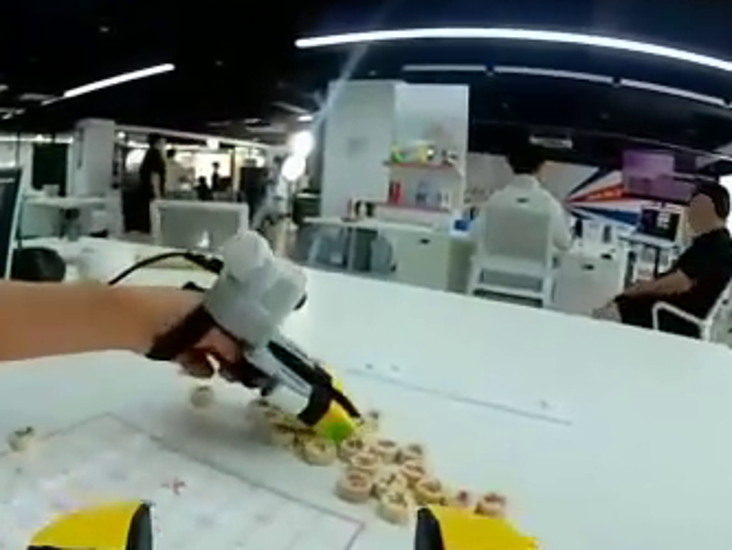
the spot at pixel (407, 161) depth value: 420.9 centimeters
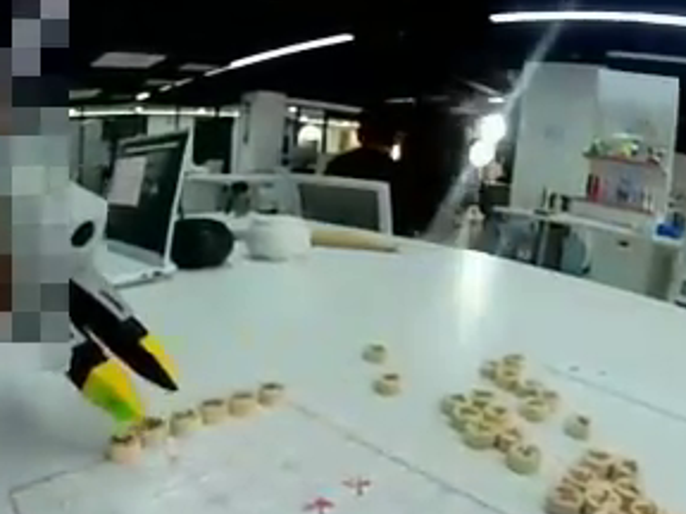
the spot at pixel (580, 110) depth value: 464.1 centimeters
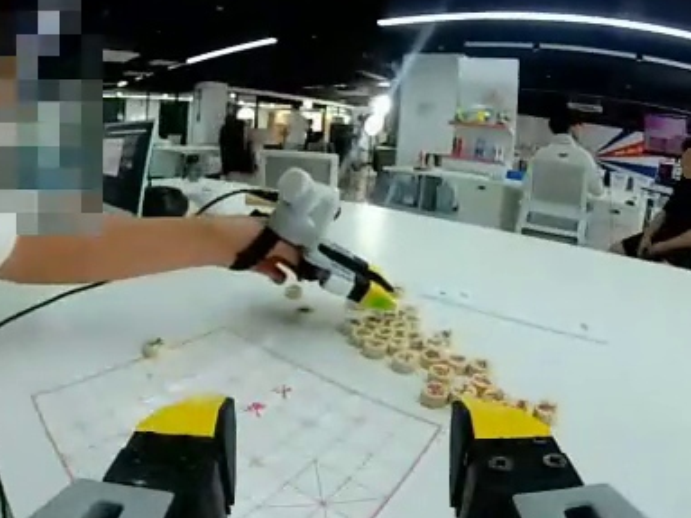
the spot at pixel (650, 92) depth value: 388.8 centimeters
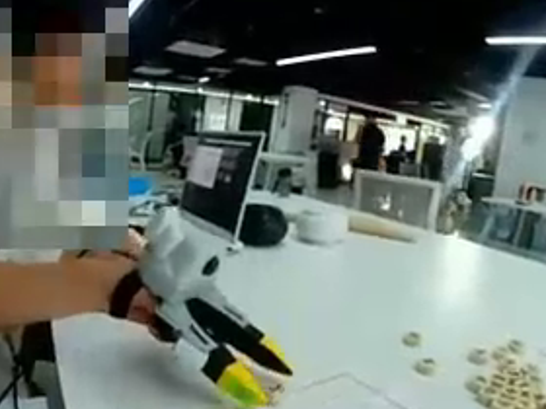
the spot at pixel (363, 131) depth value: 521.4 centimeters
